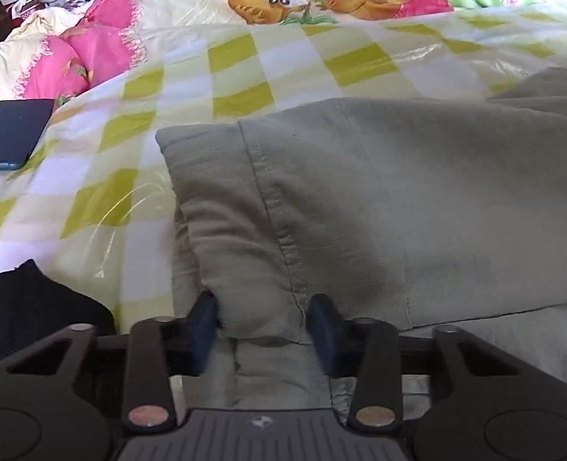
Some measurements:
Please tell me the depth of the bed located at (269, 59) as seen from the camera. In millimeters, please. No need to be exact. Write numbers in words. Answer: three hundred sixty millimetres
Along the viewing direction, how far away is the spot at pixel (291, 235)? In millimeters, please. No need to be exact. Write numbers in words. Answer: one hundred forty-seven millimetres
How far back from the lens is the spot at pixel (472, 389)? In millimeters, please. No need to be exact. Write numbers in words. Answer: sixty-five millimetres
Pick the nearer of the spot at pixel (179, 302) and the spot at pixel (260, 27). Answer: the spot at pixel (179, 302)
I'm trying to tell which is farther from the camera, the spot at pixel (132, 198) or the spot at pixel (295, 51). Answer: the spot at pixel (295, 51)
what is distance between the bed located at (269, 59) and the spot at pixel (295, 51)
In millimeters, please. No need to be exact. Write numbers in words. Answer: twenty-nine millimetres
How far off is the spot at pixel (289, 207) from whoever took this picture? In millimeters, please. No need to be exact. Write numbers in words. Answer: one hundred fifty millimetres
